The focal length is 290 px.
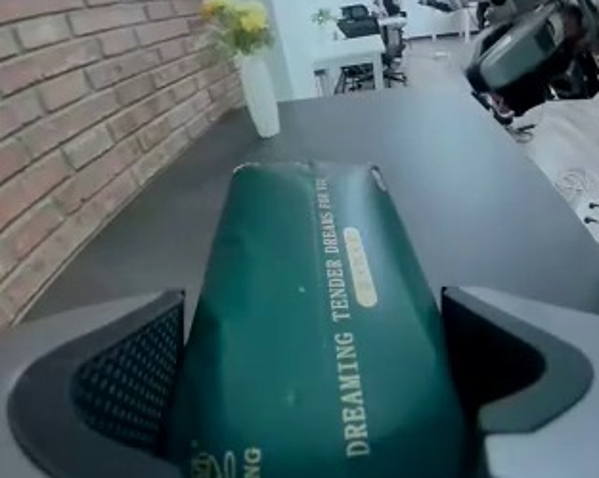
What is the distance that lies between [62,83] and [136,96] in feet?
0.639

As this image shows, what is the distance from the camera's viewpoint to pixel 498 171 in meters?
0.409

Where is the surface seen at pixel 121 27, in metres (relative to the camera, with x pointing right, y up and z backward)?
(-0.418, 0.453, -0.478)

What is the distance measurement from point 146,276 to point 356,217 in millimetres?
391

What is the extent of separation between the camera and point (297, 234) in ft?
0.355

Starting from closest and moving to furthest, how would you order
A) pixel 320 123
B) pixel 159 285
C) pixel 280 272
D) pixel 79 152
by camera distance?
pixel 280 272
pixel 159 285
pixel 79 152
pixel 320 123

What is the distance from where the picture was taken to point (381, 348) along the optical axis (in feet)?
0.257

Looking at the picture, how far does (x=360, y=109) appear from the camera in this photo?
0.725 m

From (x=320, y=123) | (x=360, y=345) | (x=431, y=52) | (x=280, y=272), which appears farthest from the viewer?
(x=431, y=52)

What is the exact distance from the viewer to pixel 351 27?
7.502ft

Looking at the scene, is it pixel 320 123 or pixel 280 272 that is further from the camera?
pixel 320 123

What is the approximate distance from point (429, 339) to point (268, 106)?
2.235ft

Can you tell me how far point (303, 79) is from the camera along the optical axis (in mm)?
1157

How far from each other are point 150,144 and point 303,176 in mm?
654

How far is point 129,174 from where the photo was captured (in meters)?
0.584

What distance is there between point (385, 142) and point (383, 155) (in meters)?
0.061

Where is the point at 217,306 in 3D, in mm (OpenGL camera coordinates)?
(-26, -22, -94)

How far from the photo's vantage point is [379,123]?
0.636m

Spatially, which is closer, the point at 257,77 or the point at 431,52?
the point at 257,77

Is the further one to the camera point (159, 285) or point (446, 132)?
point (446, 132)

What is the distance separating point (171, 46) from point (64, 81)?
1.184 feet

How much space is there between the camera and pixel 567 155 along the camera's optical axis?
5.429 ft

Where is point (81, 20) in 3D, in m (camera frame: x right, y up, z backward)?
(-0.448, 0.402, -0.383)
